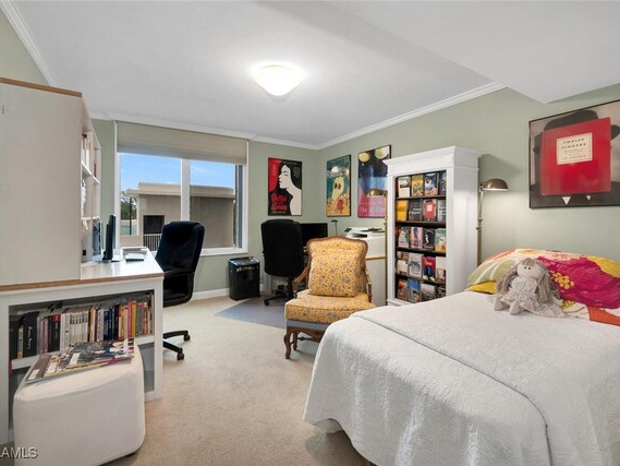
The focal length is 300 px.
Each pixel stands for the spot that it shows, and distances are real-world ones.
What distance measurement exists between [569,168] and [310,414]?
2.65 m

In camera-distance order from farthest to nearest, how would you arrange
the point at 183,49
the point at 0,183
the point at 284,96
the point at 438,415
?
1. the point at 284,96
2. the point at 183,49
3. the point at 0,183
4. the point at 438,415

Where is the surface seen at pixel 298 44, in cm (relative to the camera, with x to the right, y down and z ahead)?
(-9, -136, 218)

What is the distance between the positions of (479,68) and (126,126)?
12.8 feet

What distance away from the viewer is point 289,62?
8.01ft

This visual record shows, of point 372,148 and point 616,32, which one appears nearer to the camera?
point 616,32

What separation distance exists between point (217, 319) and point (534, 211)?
135 inches

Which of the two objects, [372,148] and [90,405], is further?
[372,148]

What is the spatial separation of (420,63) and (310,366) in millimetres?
2613

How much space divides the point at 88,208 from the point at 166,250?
0.80 metres

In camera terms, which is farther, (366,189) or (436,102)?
(366,189)

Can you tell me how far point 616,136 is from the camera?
7.10 feet

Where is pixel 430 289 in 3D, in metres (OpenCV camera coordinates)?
(1.23, 0.58, 3.08)

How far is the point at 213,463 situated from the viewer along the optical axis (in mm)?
1494

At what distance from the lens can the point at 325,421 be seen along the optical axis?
1654 mm

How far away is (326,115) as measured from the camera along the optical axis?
3724 millimetres

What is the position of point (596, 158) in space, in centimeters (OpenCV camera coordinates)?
(215, -56, 226)

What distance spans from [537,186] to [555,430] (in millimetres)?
2237

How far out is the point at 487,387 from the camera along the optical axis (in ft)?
3.50

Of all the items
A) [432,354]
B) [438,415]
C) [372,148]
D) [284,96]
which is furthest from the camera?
[372,148]

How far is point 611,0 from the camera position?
4.47 ft

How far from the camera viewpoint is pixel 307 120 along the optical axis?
3.95m

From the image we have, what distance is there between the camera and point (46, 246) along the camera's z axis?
5.45 ft
